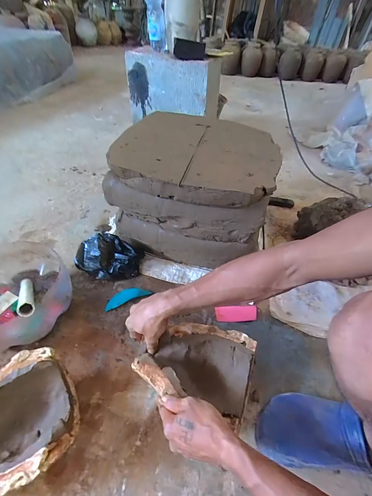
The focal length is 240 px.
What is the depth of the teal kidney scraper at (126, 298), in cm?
64.8
